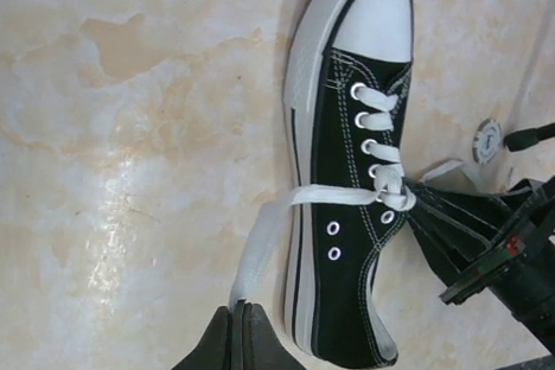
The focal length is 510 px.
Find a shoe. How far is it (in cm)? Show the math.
Location: (349, 57)
Edges: (294, 167), (401, 167)
Size in the image = 401 - 294 = 107 px
Physical size ≈ 6.4 cm
Distance = focal length × physical size / size in the image = 510 × 6.4 / 107 = 30.5 cm
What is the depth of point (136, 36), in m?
0.243
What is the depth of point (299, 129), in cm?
30.0
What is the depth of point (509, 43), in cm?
43.1
